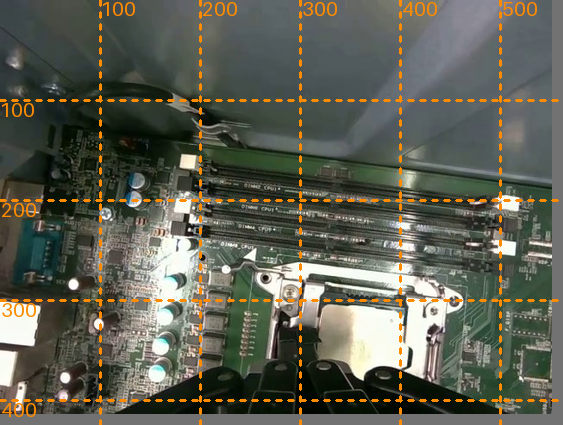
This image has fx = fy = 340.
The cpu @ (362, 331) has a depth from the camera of 160 mm.
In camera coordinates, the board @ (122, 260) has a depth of 168 mm.
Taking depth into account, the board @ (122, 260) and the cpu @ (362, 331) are 121 mm apart.
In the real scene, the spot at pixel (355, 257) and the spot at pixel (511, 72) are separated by 107 mm, point to point.
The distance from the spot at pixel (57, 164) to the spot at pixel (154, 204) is 51 mm.
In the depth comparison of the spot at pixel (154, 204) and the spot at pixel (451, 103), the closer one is the spot at pixel (451, 103).
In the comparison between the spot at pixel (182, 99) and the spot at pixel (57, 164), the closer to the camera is the spot at pixel (182, 99).
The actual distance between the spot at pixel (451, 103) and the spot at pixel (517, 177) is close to 98 mm.
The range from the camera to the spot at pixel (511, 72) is 79 mm.
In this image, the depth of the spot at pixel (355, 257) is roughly 169 mm.
